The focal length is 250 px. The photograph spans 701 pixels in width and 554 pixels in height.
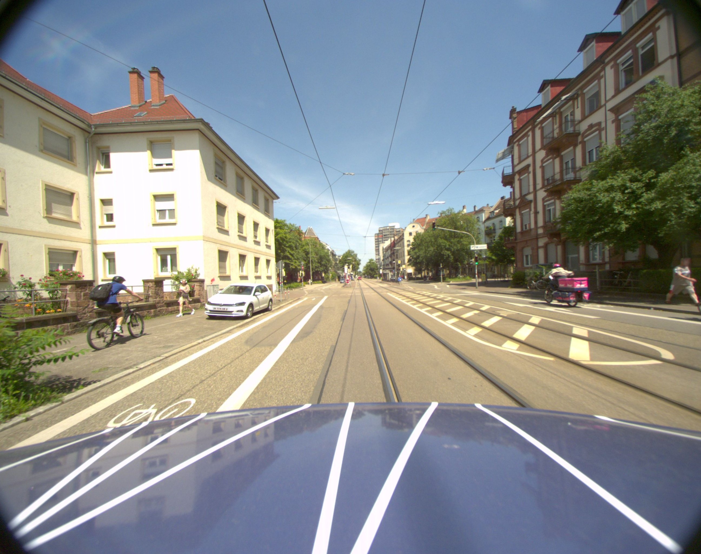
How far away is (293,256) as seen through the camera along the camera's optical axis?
4773 cm

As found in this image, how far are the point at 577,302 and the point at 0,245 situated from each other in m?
22.6

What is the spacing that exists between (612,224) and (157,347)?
17.0 meters

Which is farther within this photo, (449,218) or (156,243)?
(449,218)

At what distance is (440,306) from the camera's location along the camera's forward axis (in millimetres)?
11993

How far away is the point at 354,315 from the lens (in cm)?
1057

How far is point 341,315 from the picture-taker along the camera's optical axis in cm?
1102

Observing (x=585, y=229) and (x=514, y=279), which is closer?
(x=585, y=229)

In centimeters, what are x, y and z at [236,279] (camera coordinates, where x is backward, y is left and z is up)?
(-1736, 812, 4)

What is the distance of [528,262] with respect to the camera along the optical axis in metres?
28.3

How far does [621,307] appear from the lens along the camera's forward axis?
364 inches

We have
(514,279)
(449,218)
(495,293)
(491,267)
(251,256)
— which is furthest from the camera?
(491,267)

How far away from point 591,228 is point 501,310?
6443mm

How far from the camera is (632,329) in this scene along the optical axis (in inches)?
240

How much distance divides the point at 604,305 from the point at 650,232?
3847 millimetres

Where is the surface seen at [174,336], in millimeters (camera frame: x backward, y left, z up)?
(-7699, 5564, -1759)

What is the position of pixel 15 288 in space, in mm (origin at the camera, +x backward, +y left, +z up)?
(-10445, 14266, -365)

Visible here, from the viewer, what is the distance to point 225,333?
8.26 meters

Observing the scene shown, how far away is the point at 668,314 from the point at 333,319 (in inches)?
423

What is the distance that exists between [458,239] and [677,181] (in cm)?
3671

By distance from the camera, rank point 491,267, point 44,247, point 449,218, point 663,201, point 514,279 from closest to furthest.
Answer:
point 663,201, point 44,247, point 514,279, point 449,218, point 491,267

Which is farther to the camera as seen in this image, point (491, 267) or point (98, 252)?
point (491, 267)

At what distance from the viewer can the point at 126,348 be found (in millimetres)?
6377
